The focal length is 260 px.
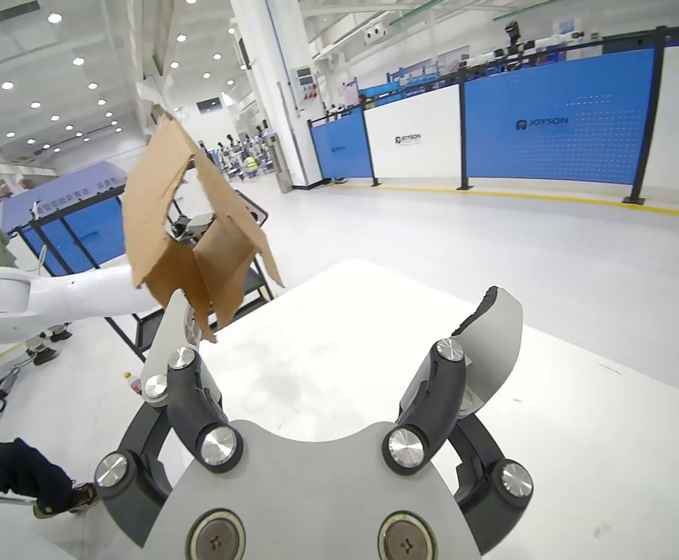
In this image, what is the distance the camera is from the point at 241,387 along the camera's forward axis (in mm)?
510

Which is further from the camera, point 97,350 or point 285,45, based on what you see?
point 285,45

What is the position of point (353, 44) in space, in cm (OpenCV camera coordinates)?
(72.1, -484.2, 491.7)

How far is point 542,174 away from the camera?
2149 mm

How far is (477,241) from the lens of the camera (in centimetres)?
193.1

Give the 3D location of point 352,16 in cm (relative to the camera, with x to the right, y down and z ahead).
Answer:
(69.0, -517.5, 461.2)

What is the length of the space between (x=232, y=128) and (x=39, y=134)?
355.9 cm

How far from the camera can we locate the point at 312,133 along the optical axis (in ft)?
14.668

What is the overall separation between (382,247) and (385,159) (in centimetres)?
198.3

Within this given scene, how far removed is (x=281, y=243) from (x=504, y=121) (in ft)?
8.479

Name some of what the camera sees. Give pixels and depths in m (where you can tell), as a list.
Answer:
- carton (175, 234)
- blue barrier fence (531, 142): 2.093 m

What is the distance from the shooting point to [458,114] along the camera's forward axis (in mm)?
2488

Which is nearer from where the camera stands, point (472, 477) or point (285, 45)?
point (472, 477)

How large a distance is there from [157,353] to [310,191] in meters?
5.083

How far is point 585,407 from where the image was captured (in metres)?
0.300

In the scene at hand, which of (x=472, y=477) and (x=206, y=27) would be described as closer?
(x=472, y=477)

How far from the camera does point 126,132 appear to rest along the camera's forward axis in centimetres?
510.3

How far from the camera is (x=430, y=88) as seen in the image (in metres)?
2.842
